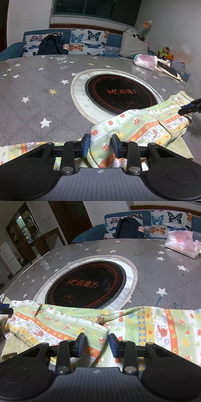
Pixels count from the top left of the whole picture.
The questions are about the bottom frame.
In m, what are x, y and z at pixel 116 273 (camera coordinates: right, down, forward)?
(0.041, -0.073, 0.296)

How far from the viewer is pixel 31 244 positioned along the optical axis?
2.07m

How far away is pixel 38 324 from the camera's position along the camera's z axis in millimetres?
210

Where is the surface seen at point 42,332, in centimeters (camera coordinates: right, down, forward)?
(-10.9, 5.7, 19.2)

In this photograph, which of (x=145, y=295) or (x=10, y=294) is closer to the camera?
(x=145, y=295)

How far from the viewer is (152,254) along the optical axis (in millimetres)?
314

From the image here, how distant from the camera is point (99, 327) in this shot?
15.1 cm

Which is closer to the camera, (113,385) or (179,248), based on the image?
(113,385)

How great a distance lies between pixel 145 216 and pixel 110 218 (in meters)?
0.56

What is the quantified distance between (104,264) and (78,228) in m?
2.50

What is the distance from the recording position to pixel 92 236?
4.623 ft

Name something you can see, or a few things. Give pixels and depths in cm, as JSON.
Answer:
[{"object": "pink tissue pack", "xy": [183, 242], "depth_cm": 25.7}, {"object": "round black induction hob", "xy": [86, 284], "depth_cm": 30.1}, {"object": "star-printed table", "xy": [150, 275], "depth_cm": 24.8}]

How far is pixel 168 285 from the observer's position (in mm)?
212

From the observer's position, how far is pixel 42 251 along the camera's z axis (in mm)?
2512

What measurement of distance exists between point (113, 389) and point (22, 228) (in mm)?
5309

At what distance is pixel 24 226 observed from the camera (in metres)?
3.10

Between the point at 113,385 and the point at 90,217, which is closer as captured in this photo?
the point at 113,385

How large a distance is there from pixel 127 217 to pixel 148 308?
1.73 metres
